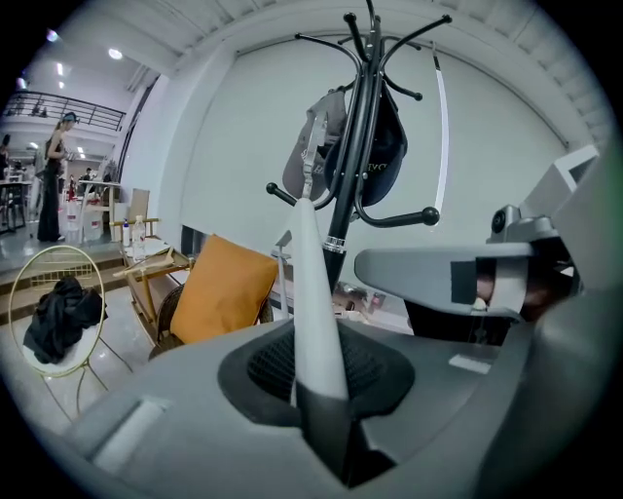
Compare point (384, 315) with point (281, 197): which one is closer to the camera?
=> Closer: point (281, 197)
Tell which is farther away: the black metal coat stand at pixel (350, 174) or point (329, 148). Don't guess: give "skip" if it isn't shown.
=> That's point (329, 148).
